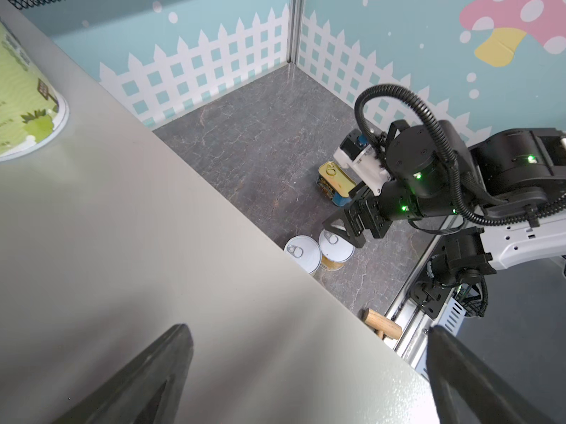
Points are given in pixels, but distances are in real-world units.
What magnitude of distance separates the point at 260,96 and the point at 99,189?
67.0 cm

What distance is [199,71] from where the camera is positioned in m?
0.69

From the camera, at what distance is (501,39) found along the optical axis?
17.12 inches

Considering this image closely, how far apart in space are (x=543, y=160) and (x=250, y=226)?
0.29m

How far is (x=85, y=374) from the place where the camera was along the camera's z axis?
0.419ft

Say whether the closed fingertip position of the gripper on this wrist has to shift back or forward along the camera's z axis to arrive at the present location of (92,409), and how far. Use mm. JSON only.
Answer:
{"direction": "back", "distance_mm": 31}

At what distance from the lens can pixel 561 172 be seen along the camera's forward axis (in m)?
0.20

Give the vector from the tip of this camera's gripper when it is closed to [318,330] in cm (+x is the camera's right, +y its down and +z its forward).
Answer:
(1.3, 1.6, 4.4)

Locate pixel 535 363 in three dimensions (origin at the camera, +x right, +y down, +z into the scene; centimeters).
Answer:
(51.5, 29.0, 44.2)

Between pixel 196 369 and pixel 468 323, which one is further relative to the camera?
pixel 468 323

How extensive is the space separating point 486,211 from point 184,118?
71.4 cm

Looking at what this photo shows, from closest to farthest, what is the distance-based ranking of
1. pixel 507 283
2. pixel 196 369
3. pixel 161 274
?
pixel 196 369
pixel 161 274
pixel 507 283

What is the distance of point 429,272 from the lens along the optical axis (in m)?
0.51

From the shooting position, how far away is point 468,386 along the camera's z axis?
0.07 metres

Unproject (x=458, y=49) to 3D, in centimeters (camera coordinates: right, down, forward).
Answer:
(40.7, -35.2, 49.9)

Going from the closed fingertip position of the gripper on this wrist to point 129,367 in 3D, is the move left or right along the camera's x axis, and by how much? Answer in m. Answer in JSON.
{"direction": "left", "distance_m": 0.053}

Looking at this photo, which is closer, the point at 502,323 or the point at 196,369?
the point at 196,369

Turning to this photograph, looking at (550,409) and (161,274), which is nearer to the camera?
(161,274)

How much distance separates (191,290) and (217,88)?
754 mm

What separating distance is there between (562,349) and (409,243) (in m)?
0.36

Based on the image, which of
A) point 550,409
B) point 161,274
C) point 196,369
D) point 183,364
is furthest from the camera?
point 550,409

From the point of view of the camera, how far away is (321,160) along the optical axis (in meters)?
0.65

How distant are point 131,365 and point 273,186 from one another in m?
0.54

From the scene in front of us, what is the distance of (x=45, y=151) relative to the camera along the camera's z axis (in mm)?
185

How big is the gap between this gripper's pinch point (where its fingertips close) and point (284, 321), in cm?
4.8

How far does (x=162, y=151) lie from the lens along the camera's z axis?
0.628ft

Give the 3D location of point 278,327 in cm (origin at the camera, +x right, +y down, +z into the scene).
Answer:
(-0.2, 6.2, 13.9)
